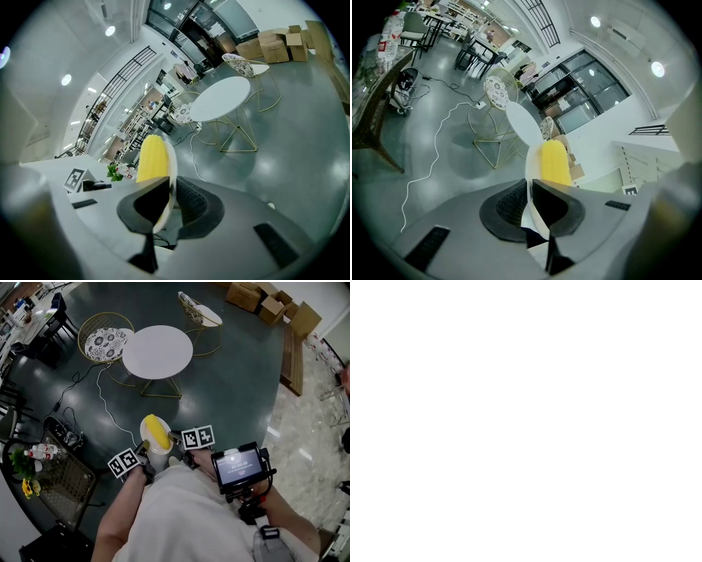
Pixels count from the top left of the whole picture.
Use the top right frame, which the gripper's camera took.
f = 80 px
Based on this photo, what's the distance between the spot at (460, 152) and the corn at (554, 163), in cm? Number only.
95.3
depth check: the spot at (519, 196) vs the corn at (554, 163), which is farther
corn at (554, 163)
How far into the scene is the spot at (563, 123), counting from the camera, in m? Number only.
3.859
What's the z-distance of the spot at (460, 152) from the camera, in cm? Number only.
72.0
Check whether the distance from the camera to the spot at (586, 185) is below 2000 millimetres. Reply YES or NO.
NO
